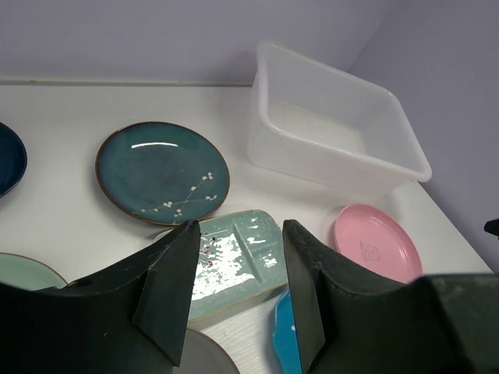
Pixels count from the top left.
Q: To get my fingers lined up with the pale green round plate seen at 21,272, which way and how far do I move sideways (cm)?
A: Approximately 25.8 cm left.
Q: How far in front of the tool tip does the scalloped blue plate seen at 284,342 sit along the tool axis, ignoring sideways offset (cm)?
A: Something like 1.9 cm.
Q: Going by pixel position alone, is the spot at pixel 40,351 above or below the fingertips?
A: The spot at pixel 40,351 appears below the fingertips in the image.
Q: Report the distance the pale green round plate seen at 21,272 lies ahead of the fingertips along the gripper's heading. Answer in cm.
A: 6.5 cm ahead.
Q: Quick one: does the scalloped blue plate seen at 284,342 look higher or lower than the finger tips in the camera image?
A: In the camera image, the scalloped blue plate seen at 284,342 appears lower than the finger tips.
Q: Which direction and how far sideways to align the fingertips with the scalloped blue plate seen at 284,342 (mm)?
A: From here, 52 mm right.
